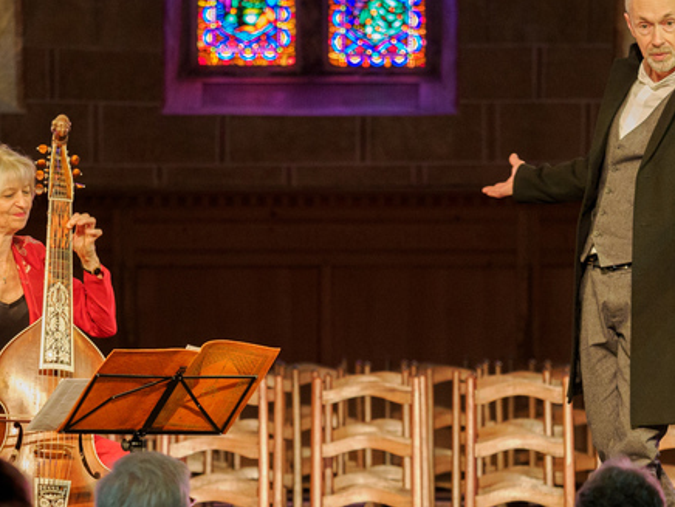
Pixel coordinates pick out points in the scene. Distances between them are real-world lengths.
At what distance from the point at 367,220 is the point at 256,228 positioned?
2.55 ft

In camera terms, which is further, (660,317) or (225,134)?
(225,134)

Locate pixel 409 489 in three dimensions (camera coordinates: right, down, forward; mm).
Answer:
(310, 1012, 12134)

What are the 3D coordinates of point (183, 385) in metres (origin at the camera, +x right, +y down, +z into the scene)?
(-0.41, 0.35, 7.47)

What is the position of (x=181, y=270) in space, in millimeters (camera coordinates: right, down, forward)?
(-1082, 118, 19622)

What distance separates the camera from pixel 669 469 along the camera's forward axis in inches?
499

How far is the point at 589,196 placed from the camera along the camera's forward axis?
7.55 m

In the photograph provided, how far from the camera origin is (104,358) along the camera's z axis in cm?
787

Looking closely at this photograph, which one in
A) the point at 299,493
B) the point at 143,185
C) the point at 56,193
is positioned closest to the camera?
the point at 56,193

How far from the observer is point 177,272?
773 inches

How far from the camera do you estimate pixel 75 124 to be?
19.3 metres

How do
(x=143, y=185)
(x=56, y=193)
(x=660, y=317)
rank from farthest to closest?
1. (x=143, y=185)
2. (x=56, y=193)
3. (x=660, y=317)

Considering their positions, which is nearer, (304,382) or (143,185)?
(304,382)

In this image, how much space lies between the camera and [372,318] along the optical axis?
19694 mm

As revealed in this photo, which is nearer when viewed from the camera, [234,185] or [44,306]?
[44,306]

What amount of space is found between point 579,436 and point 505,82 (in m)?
2.50

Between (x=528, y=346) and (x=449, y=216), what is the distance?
1.06 m

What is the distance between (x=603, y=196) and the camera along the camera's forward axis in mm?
7504

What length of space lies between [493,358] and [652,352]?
12.6 m

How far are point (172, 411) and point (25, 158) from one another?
54.3 inches

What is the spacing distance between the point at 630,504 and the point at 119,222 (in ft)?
48.3

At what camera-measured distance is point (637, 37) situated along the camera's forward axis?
24.3 feet

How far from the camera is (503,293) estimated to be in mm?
19618
